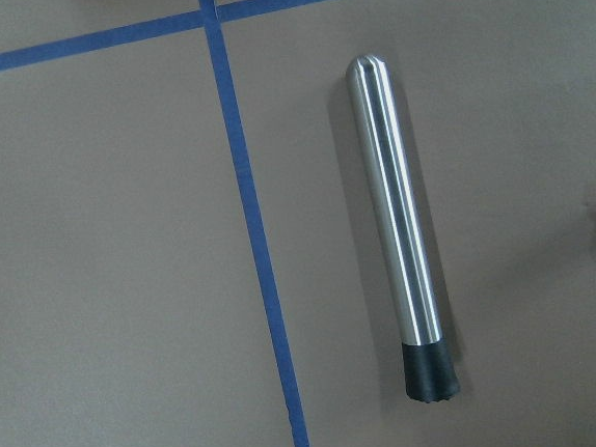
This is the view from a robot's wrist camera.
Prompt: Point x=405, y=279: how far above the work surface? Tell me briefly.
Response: It's 18 mm up.

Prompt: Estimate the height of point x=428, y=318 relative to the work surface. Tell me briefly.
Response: Its height is 18 mm.

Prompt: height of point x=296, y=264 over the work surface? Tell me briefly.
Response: It's 0 mm up.

